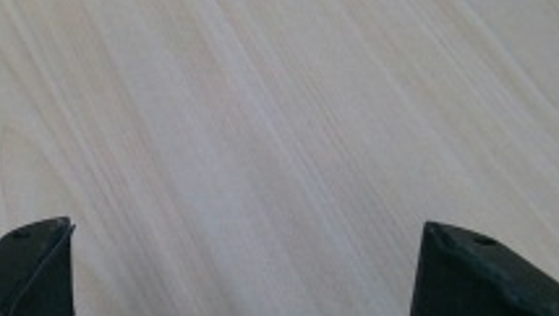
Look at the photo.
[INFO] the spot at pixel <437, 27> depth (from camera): 206mm.
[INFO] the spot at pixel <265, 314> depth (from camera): 146mm.
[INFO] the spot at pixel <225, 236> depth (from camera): 155mm.
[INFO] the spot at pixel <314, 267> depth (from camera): 155mm.
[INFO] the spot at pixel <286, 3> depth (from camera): 200mm.
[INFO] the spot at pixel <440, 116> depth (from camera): 188mm.
